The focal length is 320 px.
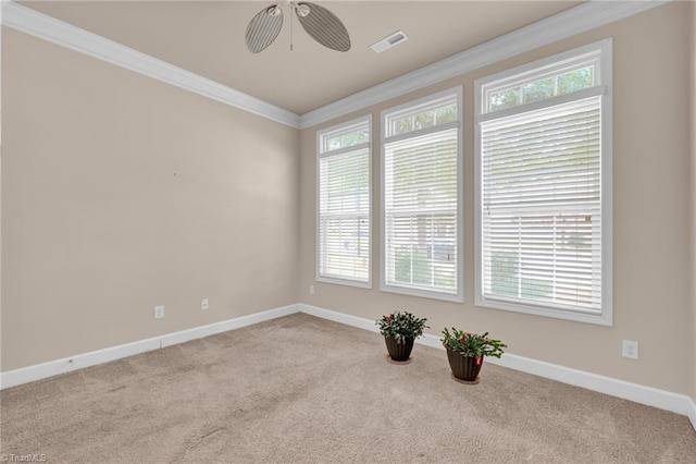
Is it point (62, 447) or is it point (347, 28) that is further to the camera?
point (347, 28)

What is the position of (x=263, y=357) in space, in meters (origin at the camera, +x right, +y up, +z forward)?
(-0.81, -1.21, 3.07)

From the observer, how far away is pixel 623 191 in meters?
2.33

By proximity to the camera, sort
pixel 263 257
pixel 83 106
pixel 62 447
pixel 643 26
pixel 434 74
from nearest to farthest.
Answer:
pixel 62 447 < pixel 643 26 < pixel 83 106 < pixel 434 74 < pixel 263 257

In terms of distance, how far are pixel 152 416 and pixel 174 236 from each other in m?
1.85

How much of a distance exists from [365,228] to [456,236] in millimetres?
1219

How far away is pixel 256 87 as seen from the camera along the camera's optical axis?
3.80m

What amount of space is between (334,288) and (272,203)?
57.2 inches

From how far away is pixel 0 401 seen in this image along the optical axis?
2.23 meters

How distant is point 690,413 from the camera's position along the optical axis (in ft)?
6.72

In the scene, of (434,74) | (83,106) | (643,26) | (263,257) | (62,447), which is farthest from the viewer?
(263,257)

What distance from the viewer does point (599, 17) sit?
2412mm

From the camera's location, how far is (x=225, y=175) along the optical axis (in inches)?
152

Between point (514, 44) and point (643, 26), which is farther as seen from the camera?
point (514, 44)

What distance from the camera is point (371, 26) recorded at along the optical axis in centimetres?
267

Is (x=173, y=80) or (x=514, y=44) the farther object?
(x=173, y=80)

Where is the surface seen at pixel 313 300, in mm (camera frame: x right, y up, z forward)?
(-494, -980, 4590)

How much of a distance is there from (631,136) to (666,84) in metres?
0.37

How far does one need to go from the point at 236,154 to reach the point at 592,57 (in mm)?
3653

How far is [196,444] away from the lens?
5.92 feet

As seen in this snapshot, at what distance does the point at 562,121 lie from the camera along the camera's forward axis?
8.52ft

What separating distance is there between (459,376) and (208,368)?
2.15 m

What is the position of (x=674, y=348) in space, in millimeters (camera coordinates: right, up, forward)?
(2202, -780, 2145)
